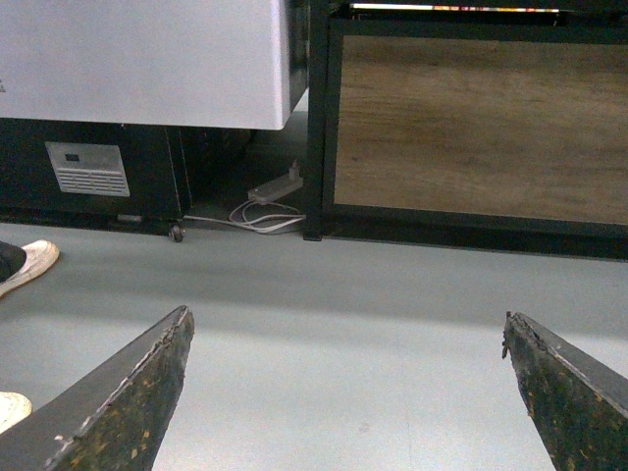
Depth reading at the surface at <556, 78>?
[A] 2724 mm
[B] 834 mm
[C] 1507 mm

B

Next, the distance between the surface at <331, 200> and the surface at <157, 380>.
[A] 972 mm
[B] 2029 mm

A

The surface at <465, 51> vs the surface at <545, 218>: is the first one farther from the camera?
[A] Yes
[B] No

B

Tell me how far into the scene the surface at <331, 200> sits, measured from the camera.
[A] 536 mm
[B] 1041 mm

B

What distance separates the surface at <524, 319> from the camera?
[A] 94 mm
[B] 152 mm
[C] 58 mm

A

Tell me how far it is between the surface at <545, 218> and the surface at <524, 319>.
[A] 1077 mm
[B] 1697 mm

A

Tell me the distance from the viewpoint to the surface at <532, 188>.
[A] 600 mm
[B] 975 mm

B

